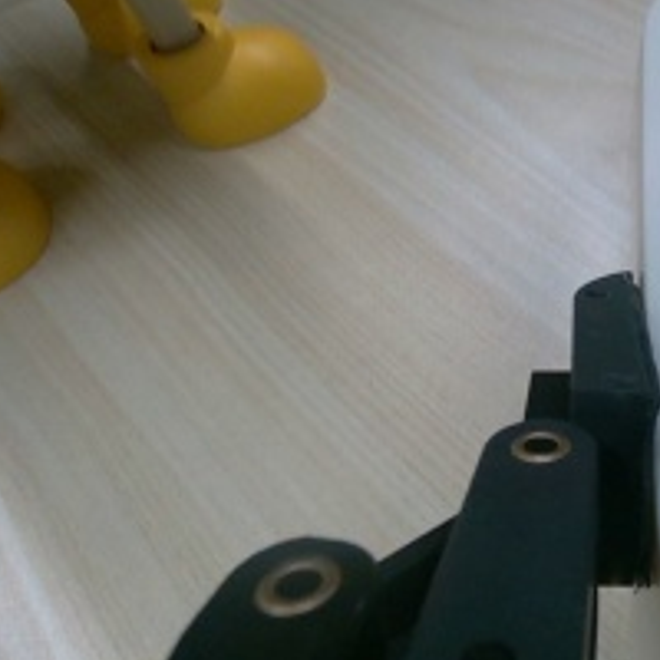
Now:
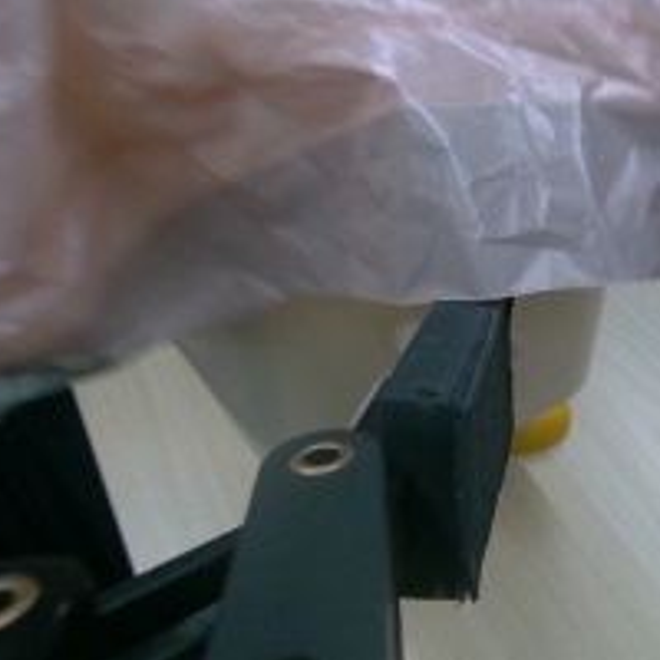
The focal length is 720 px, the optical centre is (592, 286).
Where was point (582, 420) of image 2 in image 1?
[346, 81]
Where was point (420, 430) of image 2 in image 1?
on the gripper
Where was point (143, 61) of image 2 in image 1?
out of view
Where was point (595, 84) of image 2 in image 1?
out of view
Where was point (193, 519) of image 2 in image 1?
out of view
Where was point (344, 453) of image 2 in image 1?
on the gripper
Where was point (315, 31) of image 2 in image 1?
out of view
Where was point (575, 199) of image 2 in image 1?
out of view
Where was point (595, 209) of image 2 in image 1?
out of view
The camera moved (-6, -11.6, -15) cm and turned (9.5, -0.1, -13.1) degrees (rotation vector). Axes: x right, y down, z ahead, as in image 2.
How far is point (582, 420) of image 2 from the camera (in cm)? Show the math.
In image 1: (346, 81)
Lens distortion: small
Corrected for the turn = (346, 81) rotated by (-9.5, 0.1, 13.1) degrees = (394, 157)
Disparity in y = 157 - 420 = -263 px
Pixels from centre = 157 - 286 = -129 px
Depth = (focal length · move down - pixels from centre · move ahead) / disparity = (720 · (-11.6) - (-129) · (-15)) / (-263) = (-8352 - 1935) / (-263) = -10287 / (-263) = 39.1 cm
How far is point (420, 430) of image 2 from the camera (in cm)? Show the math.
In image 1: it moves with the camera, so can't triangulate
Depth by eye ≈ 7.0 cm
